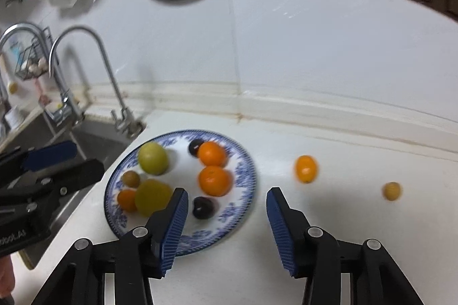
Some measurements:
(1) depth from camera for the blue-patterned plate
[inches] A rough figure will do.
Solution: 8
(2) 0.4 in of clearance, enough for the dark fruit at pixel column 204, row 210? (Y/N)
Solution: N
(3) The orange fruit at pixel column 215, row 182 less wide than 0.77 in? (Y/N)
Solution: N
